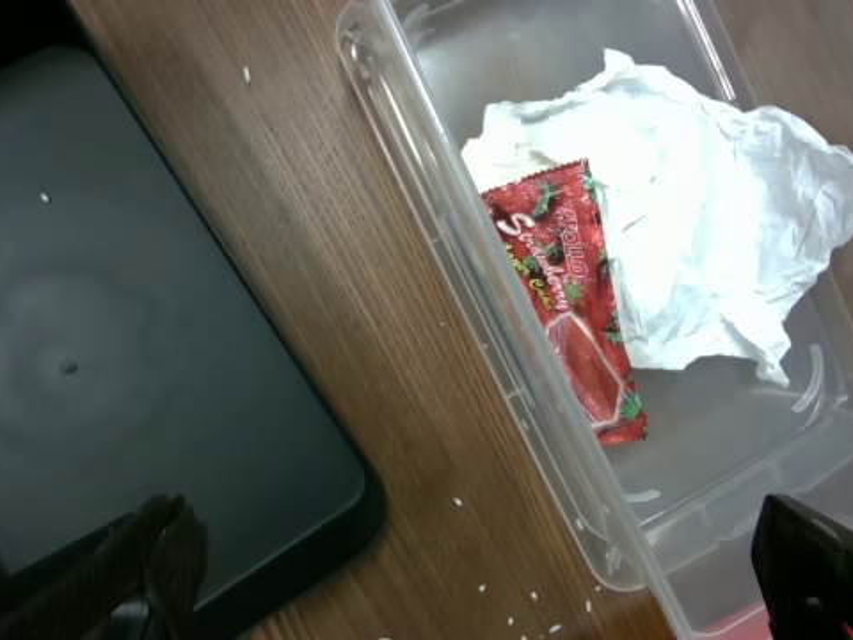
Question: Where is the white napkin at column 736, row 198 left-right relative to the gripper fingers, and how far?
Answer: From here, 13.0cm to the right.

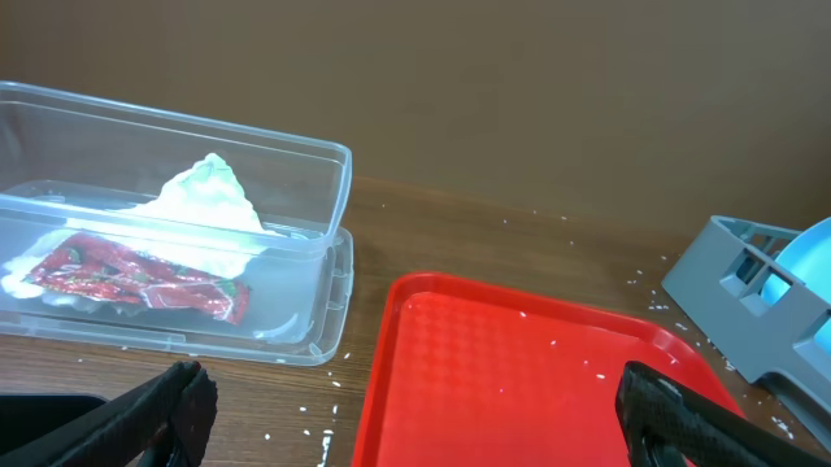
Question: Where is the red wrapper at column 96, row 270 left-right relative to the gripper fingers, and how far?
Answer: From here, 20.9cm to the left.

